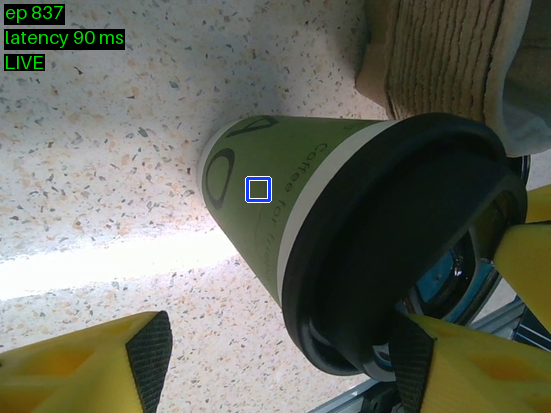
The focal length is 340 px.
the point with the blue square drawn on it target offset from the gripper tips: left: 0.7 centimeters, then up: 2.7 centimeters, then forward: 3.5 centimeters
